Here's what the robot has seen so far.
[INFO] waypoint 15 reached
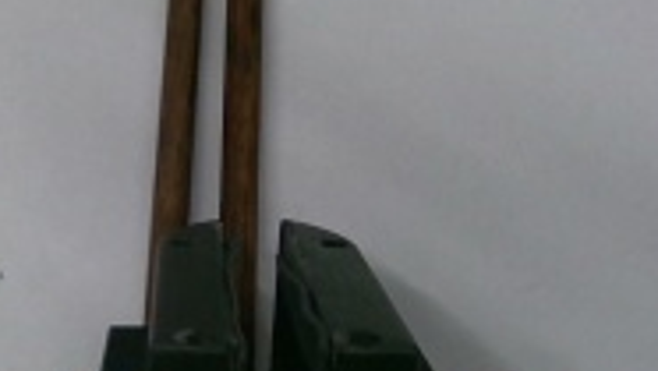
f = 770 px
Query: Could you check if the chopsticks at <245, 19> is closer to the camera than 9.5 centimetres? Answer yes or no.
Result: no
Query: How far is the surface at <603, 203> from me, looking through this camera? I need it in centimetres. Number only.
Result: 12.3
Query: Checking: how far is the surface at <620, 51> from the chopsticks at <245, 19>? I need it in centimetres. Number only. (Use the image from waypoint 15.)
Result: 6.0
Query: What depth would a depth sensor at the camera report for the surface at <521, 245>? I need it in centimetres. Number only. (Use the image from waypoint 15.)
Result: 12.0
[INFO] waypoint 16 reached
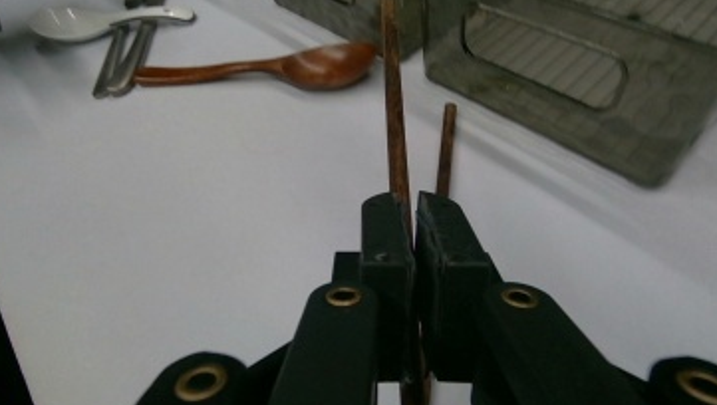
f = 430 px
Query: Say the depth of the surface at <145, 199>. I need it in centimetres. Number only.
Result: 24.8
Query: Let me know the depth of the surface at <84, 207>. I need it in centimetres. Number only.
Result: 25.2
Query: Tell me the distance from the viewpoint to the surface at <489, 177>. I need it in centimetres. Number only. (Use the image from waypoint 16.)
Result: 22.0
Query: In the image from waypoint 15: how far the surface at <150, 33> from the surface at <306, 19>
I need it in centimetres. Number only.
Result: 2.7
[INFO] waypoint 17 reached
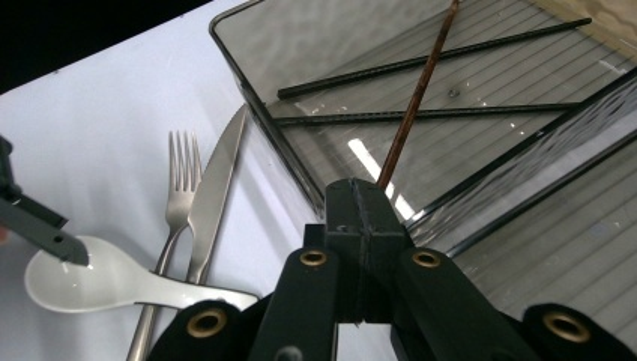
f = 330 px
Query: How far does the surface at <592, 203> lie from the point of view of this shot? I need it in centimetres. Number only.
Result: 18.3
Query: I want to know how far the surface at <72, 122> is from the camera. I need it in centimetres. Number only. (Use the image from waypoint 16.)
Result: 30.4
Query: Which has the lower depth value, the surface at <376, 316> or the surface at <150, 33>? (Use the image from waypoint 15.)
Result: surface at <376, 316>
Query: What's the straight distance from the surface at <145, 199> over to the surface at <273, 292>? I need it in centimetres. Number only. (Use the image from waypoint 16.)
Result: 10.5
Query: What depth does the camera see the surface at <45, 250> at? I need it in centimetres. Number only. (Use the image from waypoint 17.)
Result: 13.1
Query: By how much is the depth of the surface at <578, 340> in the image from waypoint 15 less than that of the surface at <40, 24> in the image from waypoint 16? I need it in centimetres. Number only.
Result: 24.4
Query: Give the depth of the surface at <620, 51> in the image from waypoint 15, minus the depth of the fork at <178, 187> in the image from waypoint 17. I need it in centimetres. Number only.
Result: -8.7
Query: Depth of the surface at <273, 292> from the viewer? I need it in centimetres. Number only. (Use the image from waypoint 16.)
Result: 19.9
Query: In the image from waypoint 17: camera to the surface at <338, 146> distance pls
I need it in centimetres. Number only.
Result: 22.2
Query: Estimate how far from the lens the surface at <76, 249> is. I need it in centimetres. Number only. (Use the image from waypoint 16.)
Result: 23.4
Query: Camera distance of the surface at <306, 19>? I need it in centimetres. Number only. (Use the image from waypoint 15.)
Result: 13.5
